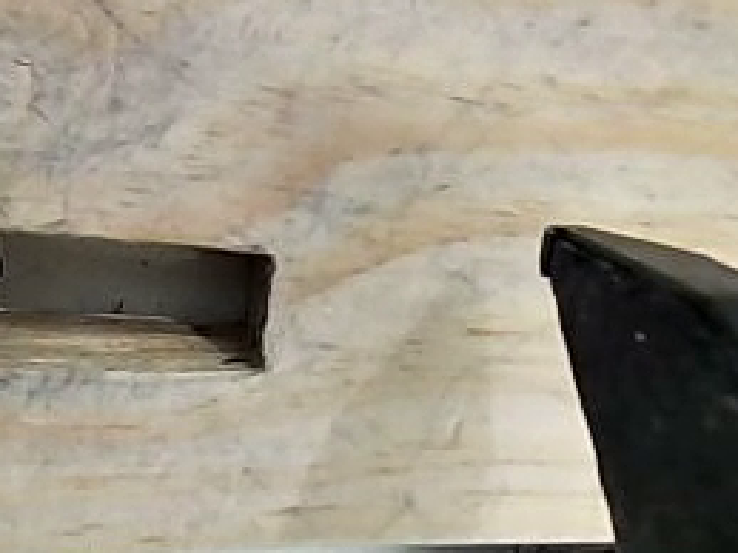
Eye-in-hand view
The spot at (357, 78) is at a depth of eleven centimetres.
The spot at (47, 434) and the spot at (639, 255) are seven centimetres apart.
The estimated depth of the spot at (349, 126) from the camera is eleven centimetres.
